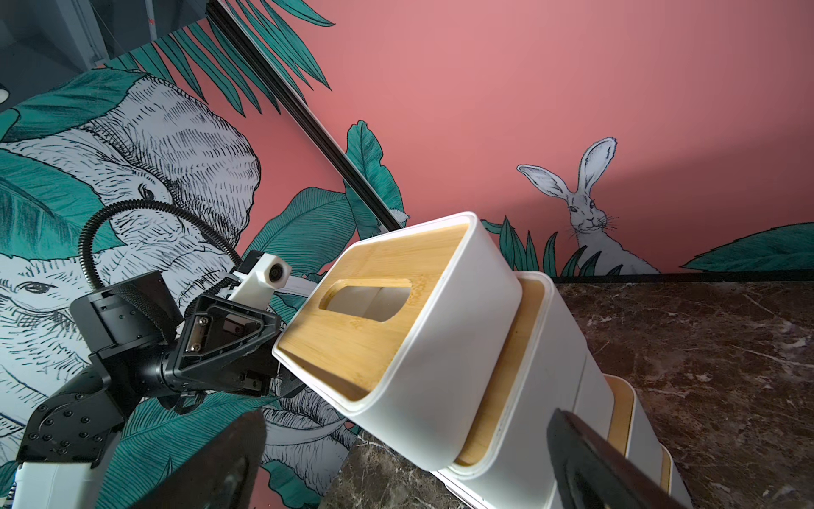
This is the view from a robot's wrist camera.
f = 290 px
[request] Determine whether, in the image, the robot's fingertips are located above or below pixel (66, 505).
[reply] In the image, the robot's fingertips are above pixel (66, 505).
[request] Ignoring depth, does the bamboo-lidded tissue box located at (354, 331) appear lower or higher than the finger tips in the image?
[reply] The bamboo-lidded tissue box located at (354, 331) is higher in the image.
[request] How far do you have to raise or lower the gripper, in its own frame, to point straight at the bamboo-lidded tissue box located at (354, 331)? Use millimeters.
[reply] Move 31 millimeters down.
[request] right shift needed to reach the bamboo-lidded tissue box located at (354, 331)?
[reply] no
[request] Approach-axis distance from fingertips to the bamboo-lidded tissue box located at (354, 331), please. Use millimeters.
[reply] 82 millimeters more.
